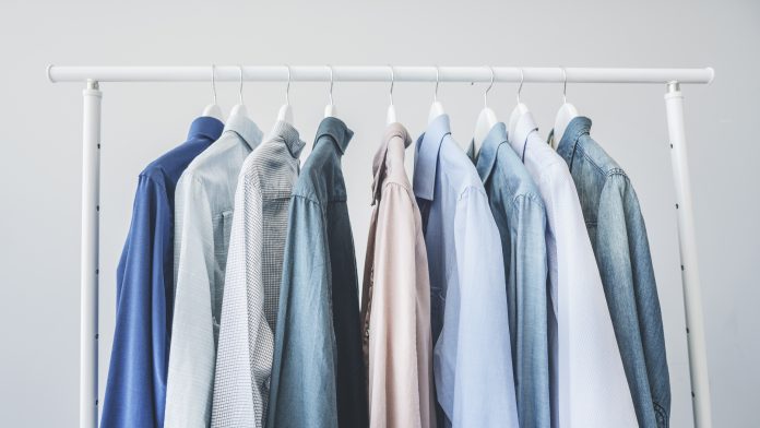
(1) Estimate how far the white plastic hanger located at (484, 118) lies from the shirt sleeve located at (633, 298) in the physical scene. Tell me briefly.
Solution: Estimated: 2 feet.
